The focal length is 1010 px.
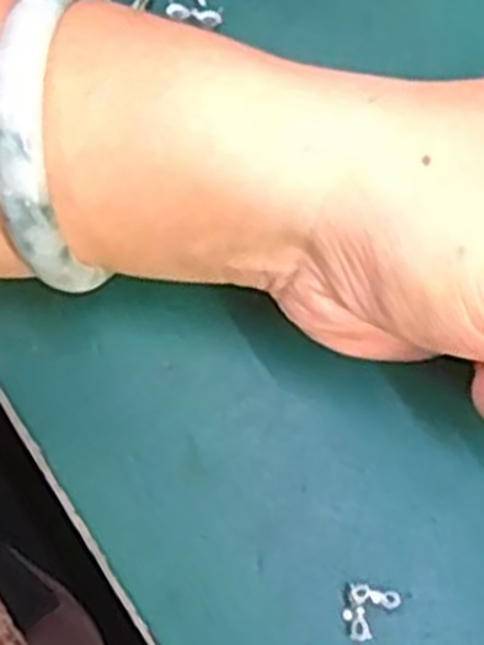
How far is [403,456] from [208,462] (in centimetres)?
4.9

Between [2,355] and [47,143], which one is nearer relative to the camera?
[47,143]

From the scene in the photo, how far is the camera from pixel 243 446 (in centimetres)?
25.2

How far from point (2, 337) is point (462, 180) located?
0.418ft

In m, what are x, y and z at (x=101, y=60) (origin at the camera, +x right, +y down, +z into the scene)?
(-0.028, -0.052, 0.198)

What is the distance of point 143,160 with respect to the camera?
0.195 meters

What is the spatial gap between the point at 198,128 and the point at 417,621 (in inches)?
5.14

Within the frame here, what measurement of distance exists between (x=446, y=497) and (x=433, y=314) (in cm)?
7.9

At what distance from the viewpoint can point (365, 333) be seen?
21.3cm

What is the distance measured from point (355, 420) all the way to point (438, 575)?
0.043m

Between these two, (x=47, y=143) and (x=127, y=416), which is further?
(x=127, y=416)

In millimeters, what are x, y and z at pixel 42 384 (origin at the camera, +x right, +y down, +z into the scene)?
(-50, 16, 253)

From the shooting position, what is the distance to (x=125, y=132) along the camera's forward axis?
195 millimetres

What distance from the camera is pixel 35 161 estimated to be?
19.7 centimetres

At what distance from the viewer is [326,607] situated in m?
0.243

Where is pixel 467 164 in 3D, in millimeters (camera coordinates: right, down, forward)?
(40, -28, 182)

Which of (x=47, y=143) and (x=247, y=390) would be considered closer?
(x=47, y=143)

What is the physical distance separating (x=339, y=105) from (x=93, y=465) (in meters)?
0.111

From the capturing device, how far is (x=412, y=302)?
0.618 ft

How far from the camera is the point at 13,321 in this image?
0.255m

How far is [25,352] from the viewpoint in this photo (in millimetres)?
255
